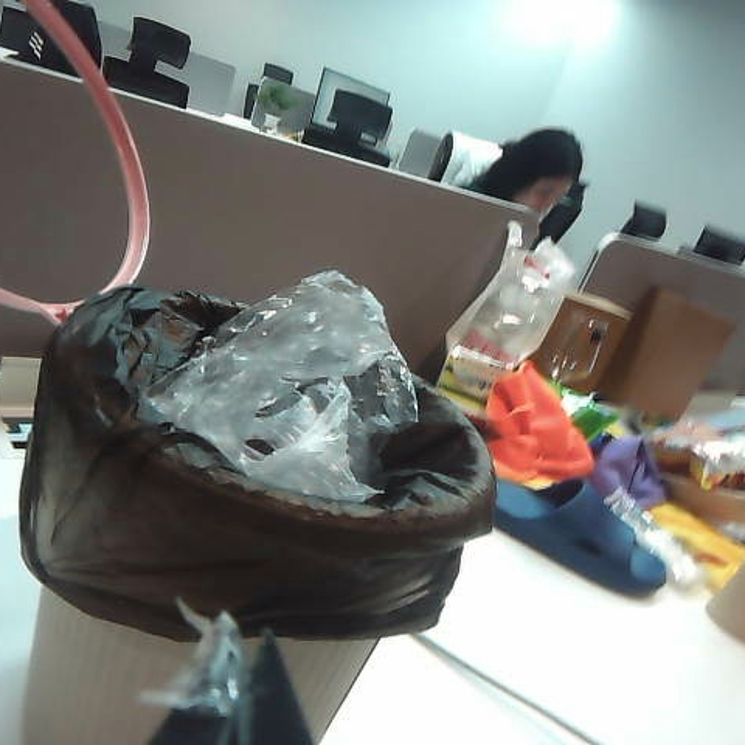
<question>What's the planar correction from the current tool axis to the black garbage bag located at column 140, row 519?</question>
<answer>Move 64 millimetres left and 114 millimetres down.</answer>
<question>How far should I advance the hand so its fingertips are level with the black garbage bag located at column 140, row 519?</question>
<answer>About 160 millimetres, forward only.</answer>
